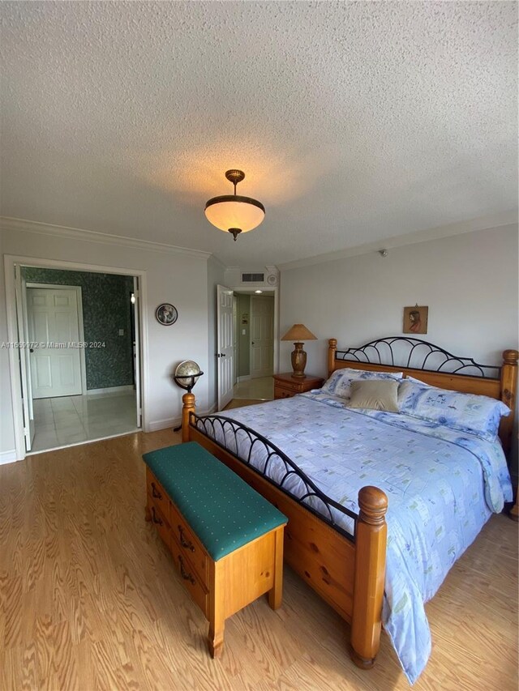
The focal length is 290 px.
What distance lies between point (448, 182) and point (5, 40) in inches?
97.8

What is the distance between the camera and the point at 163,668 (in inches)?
49.1

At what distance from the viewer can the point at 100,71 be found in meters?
1.16

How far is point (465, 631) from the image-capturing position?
56.0 inches

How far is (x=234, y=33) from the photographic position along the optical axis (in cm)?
101

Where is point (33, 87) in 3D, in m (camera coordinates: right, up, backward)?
(-0.97, 1.11, -1.24)

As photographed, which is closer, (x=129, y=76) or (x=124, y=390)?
(x=129, y=76)

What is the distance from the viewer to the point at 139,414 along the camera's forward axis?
395 centimetres

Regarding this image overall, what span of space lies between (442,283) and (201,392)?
3.40 metres

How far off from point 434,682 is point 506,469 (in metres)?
1.49

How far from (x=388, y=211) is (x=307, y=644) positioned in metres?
3.04

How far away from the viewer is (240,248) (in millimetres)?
3893

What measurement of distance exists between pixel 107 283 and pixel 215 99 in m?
5.19

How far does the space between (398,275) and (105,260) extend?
3.47 m

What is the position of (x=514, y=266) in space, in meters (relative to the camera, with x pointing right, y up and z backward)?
(2.25, 0.70, -2.55)

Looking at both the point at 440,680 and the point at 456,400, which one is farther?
the point at 456,400

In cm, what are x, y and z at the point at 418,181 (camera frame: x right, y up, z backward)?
(112, 117, -204)

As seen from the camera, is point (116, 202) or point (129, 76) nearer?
point (129, 76)

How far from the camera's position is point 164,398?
4.02m

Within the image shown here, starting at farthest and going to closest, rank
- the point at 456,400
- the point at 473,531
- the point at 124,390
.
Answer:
the point at 124,390, the point at 456,400, the point at 473,531

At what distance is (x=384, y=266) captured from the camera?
347 cm

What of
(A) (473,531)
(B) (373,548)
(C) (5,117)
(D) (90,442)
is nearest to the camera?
(B) (373,548)

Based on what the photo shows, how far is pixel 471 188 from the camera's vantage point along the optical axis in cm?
215
